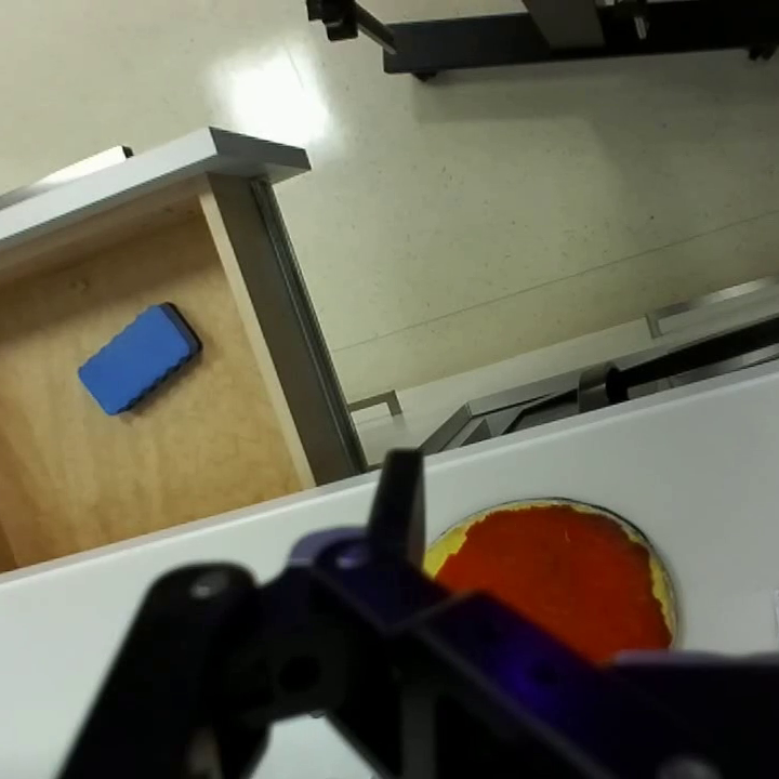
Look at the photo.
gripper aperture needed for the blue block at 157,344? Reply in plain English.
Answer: That'd be about 2.2 in.
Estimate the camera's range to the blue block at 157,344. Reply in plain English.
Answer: Close to 27.6 in.
